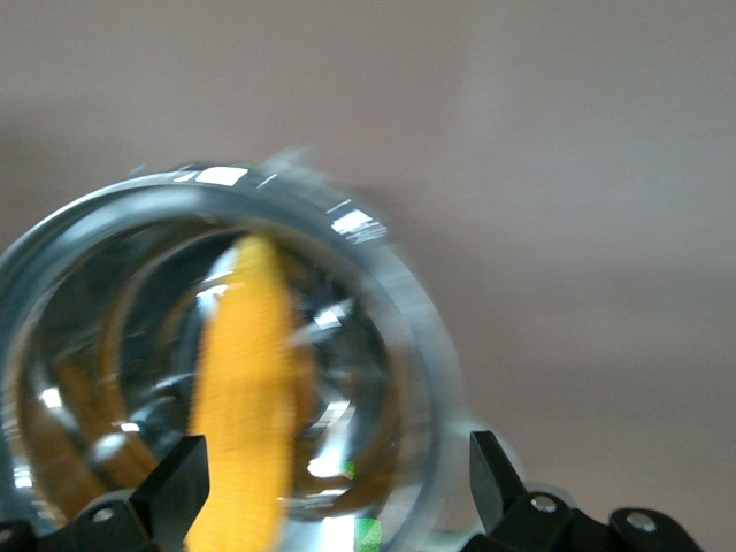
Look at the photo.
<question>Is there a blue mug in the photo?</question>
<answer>No, there is no blue mug in the photo.</answer>
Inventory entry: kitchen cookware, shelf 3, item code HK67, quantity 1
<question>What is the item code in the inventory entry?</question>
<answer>HK67</answer>
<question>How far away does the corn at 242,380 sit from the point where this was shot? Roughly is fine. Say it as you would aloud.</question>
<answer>two hundred thirty millimetres</answer>
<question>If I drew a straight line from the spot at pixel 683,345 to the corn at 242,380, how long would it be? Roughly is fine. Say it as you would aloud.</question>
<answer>three hundred twelve millimetres</answer>
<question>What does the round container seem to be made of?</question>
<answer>It seems to be made of shiny metal.</answer>
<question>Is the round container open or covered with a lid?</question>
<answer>The round container is open, with no lid on it.</answer>
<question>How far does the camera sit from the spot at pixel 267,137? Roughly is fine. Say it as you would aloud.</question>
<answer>three hundred eighteen millimetres</answer>
